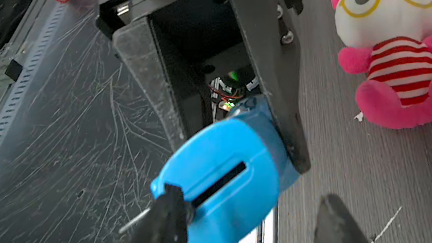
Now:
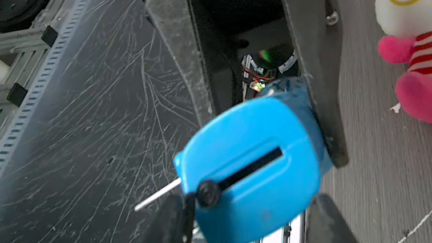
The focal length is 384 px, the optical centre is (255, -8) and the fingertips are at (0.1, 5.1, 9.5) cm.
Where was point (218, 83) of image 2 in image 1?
[187, 109]
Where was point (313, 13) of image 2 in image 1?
[268, 36]
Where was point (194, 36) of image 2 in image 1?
[162, 69]
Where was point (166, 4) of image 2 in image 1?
[132, 41]
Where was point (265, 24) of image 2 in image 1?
[229, 48]
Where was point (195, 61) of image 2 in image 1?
[164, 92]
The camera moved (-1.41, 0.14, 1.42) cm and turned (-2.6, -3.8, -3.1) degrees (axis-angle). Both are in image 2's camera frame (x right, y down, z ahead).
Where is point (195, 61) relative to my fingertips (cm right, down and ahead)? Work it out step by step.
Same point in image 1: (164, 92)
Lens distortion: small
Corrected for the turn = (164, 92) rotated by (2.6, 3.8, 3.1) degrees = (187, 68)
Disparity in x = 187 - 195 = -8 px, too small to triangulate
Depth ≈ 15.5 cm
Right of the camera ≈ -2.4 cm
Down from the camera ≈ 2.6 cm
Offset = (right, down, depth) - fingertips = (-2.4, 2.6, 15.5) - (0.1, 5.1, 9.5) = (-2.5, -2.5, 6.0) cm
If I closed now, would that point be between the fingertips? no
